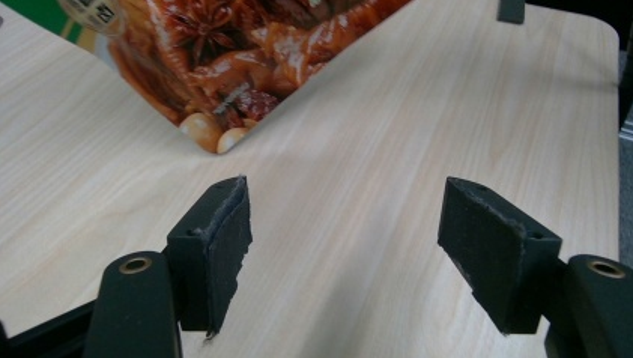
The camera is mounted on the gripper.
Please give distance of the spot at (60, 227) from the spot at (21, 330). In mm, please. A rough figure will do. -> 52
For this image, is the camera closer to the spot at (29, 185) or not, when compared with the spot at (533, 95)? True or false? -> True.
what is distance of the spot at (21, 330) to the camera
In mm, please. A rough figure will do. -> 150
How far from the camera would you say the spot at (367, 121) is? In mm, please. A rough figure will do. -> 217
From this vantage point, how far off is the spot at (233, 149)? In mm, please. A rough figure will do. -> 207
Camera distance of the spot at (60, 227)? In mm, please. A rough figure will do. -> 180
